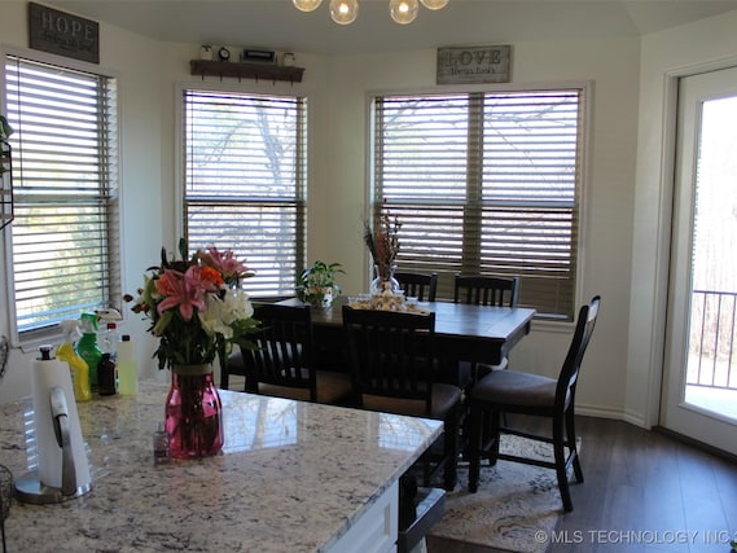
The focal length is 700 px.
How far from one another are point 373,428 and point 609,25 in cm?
367

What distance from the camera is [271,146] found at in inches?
208

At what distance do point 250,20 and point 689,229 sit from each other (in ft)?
10.4

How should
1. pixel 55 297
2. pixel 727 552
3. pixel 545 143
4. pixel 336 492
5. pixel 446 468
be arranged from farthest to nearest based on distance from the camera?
pixel 545 143 → pixel 55 297 → pixel 446 468 → pixel 727 552 → pixel 336 492

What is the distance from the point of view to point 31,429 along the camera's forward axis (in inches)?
71.8

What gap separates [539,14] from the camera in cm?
458

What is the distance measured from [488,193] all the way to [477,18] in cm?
119

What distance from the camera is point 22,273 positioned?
3892 millimetres

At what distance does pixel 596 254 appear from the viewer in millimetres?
4798

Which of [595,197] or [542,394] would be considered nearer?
[542,394]

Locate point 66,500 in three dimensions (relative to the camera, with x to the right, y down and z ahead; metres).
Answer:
(-0.60, 0.44, 1.38)

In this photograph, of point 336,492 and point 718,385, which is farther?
point 718,385

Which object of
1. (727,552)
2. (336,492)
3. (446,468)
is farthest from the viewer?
(446,468)

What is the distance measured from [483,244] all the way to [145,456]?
381cm

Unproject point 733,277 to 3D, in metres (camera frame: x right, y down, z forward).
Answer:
(2.10, 0.01, 4.08)

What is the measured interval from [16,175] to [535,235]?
3331mm

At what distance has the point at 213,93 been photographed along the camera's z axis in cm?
506

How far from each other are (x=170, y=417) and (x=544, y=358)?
3.76 m

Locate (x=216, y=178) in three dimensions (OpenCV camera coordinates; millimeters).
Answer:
(-1112, -722, 5147)

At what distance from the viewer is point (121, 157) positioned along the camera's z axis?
453 centimetres

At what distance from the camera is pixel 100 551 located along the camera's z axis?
3.94 ft

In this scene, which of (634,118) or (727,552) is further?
(634,118)

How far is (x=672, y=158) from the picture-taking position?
4421 millimetres
